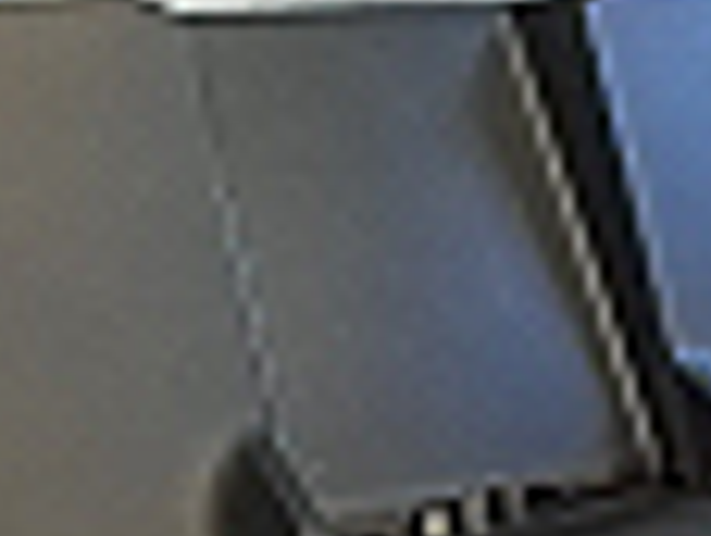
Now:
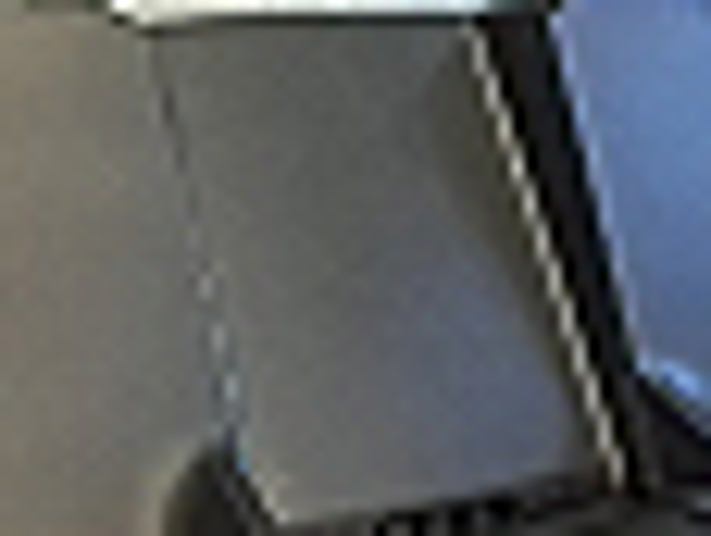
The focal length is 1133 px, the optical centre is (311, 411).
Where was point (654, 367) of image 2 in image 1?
[691, 357]
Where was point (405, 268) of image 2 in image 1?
[440, 256]
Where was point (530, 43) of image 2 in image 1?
[566, 32]
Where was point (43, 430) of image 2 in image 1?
[85, 414]
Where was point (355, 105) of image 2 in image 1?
[390, 94]
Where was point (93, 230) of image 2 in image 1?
[134, 217]
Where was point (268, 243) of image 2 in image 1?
[304, 231]
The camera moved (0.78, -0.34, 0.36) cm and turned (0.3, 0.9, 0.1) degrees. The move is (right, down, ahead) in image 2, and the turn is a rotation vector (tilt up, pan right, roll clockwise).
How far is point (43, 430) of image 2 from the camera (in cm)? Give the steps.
In image 1: (85, 414)
Lens distortion: small
Without the rotation = (85, 414) rotated by (-0.3, -0.9, -0.1) degrees = (66, 420)
Parallax in x = 66 - 43 = 23 px
Pixels from centre = 66 - 311 = -245 px
Depth = (focal length · move right - pixels from centre · move ahead) / parallax = (1133 · 0.78 - (-245) · 0.36) / 23 = (883.74 - (-88.2)) / 23 = 971.94 / 23 = 42.3 cm
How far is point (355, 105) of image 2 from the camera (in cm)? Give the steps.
In image 1: (390, 94)
Lens distortion: small
Without the rotation = (390, 94) rotated by (-0.3, -0.9, -0.1) degrees = (371, 101)
Parallax in x = 371 - 355 = 16 px
Pixels from centre = 371 - 311 = 60 px
Depth = (focal length · move right - pixels from centre · move ahead) / parallax = (1133 · 0.78 - 60 · 0.36) / 16 = (883.74 - 21.6) / 16 = 862.14 / 16 = 53.9 cm
